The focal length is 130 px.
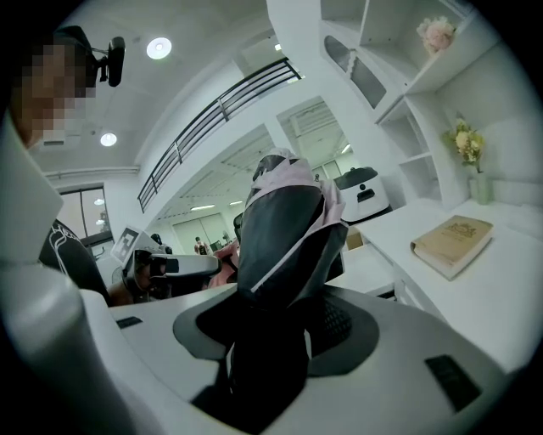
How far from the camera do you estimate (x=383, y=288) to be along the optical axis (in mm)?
356

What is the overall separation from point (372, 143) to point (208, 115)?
10.349 ft

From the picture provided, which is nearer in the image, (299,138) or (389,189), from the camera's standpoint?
(389,189)

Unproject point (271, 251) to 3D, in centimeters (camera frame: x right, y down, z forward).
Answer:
(-0.1, 2.1, 8.0)

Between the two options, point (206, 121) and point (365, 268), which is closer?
point (365, 268)

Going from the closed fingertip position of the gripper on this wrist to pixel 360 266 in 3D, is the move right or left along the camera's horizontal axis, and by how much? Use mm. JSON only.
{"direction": "right", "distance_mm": 439}

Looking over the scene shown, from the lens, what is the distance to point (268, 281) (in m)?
0.077

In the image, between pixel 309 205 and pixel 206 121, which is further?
pixel 206 121

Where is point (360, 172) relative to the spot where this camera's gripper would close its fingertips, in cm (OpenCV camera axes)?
(77.0, -46.0, 85.5)

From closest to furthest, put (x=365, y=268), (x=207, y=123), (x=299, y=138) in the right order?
(x=365, y=268), (x=207, y=123), (x=299, y=138)

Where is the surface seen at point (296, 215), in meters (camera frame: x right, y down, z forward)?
(0.015, -0.003, 0.082)

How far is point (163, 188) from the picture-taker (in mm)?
2829

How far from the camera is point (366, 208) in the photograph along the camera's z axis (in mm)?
980

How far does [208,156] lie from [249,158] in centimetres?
139.8

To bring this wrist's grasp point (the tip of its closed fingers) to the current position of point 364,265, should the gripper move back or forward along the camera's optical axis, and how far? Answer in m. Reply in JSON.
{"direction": "forward", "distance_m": 0.422}

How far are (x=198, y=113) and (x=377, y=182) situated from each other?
3763 mm

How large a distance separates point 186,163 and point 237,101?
1.731m

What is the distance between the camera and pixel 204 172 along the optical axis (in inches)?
100.40

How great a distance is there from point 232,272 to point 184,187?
2.436 m

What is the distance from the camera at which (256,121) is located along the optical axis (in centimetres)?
184.7

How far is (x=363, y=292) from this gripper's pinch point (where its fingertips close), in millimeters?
501

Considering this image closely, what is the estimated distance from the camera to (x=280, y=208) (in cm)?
8.3

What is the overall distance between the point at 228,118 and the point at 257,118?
799mm

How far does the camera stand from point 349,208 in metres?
1.033

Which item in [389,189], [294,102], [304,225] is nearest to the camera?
[304,225]

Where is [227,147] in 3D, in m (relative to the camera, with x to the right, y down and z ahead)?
(-0.825, -1.313, 2.093)

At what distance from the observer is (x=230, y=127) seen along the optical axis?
6.530 ft
